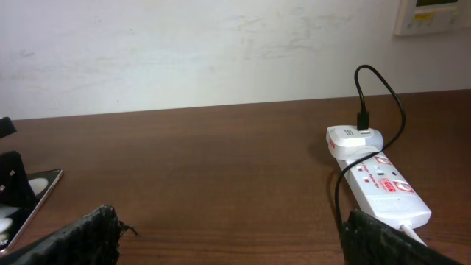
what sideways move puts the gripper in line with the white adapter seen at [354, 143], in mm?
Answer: For the white adapter seen at [354, 143]: 168 millimetres right.
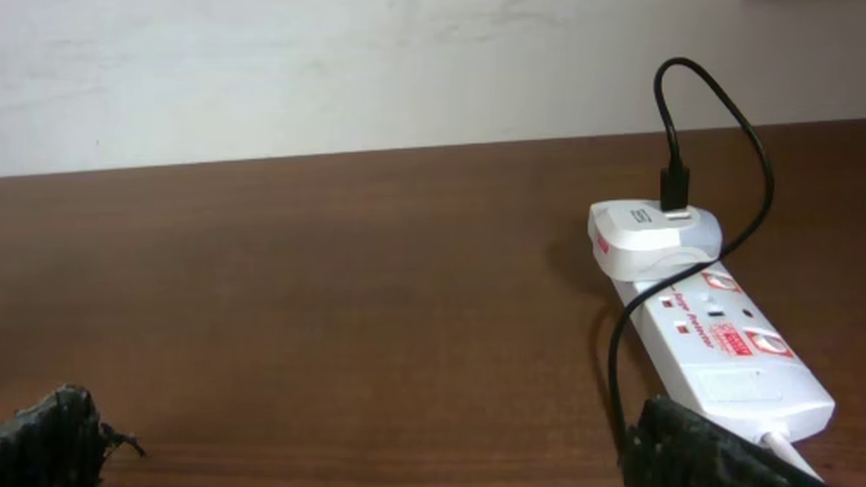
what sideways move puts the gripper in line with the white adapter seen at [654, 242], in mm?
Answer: For the white adapter seen at [654, 242]: 168 millimetres right.
